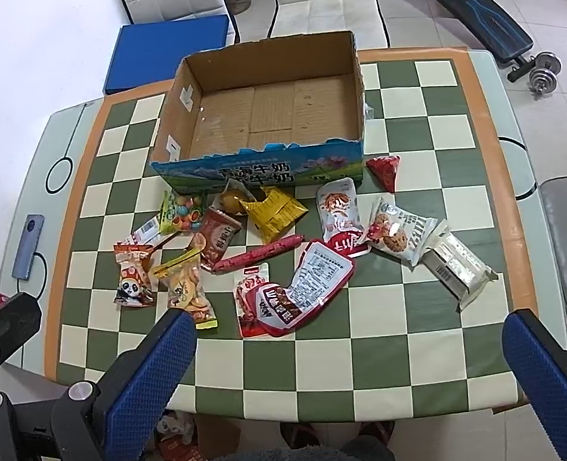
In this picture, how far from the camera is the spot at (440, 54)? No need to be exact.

647 mm.

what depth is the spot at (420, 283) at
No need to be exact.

501 mm.

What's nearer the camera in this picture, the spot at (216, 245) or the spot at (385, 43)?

The spot at (216, 245).

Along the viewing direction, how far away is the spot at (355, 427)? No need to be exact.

1041 mm.

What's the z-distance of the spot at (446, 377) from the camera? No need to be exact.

444 mm.

